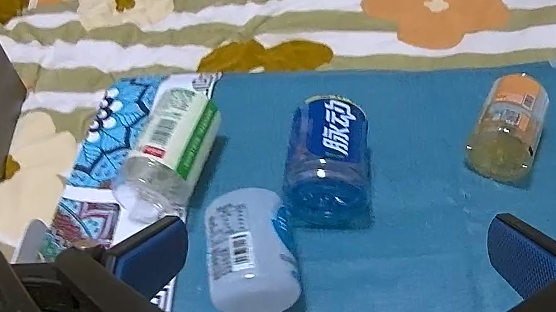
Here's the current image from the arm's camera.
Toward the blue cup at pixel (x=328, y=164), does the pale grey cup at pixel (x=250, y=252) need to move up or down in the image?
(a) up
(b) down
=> a
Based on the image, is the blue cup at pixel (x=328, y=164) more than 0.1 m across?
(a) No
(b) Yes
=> a
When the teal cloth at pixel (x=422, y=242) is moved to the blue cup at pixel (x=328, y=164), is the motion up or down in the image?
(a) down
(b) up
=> b
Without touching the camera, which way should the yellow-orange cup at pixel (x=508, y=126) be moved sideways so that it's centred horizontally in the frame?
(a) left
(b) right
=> a
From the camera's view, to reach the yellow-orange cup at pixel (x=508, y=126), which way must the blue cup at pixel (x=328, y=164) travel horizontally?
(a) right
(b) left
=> a
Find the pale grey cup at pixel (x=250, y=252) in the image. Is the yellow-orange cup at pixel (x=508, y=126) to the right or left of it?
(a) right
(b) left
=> a
